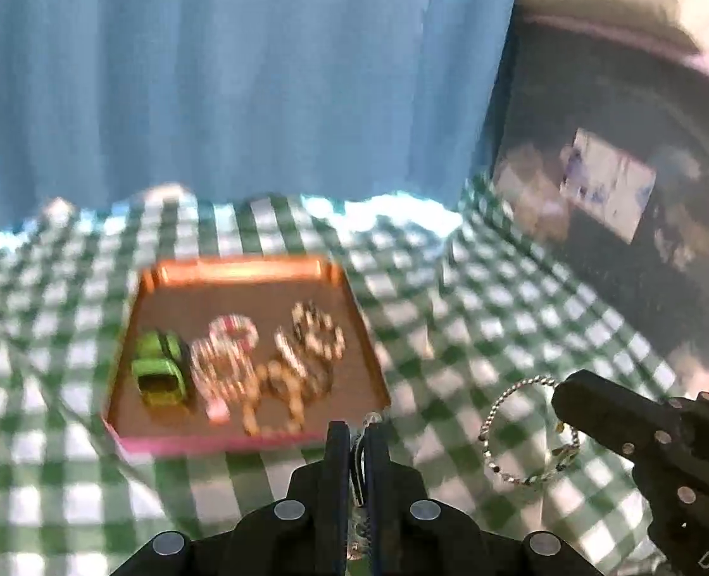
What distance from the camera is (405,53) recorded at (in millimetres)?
495

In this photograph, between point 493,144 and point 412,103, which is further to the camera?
point 493,144

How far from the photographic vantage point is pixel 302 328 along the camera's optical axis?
405mm

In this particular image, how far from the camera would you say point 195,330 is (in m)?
0.381

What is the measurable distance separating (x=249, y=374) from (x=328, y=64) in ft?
1.389

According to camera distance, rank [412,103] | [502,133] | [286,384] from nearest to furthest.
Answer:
[286,384], [412,103], [502,133]

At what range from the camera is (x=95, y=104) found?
1.339 ft

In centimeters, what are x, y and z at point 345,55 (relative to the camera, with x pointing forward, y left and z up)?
(47.7, 1.2, 32.9)

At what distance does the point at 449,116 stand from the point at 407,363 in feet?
1.392

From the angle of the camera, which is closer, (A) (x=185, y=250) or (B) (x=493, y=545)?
(B) (x=493, y=545)

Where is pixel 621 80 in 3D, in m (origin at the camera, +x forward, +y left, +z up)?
(0.386, -0.365, 0.300)

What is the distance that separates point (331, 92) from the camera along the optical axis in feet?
1.667

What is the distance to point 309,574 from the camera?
58mm

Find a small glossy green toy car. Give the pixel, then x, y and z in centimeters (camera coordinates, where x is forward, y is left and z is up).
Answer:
(159, 368), at (28.4, 16.0, -6.2)

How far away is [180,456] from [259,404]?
8.5cm

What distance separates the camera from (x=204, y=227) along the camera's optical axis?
54.2cm

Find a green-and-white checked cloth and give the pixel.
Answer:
(4,472)

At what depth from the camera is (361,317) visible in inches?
16.15

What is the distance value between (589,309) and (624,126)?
275mm

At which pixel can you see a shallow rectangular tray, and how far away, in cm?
(238, 273), 46.1 cm

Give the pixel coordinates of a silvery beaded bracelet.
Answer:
[527,447]
